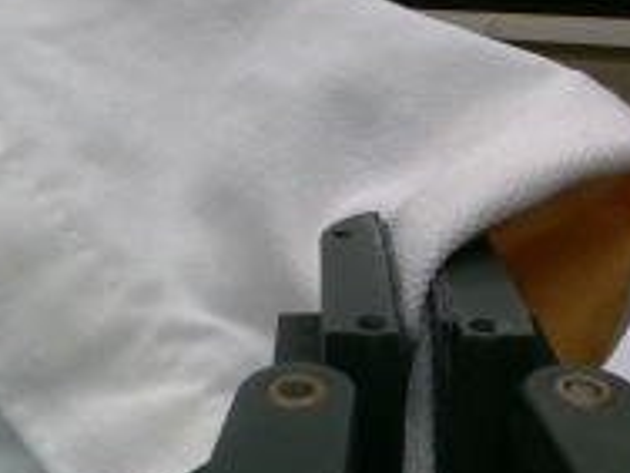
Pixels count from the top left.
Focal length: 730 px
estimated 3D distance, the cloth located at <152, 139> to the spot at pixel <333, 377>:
114 mm
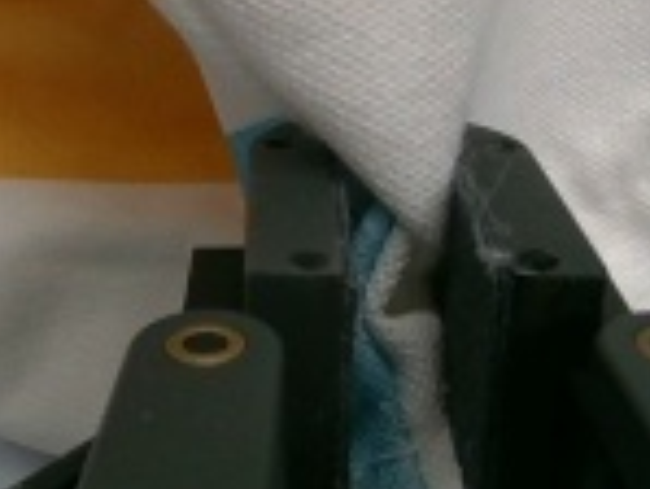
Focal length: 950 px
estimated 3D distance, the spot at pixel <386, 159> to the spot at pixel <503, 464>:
31 mm
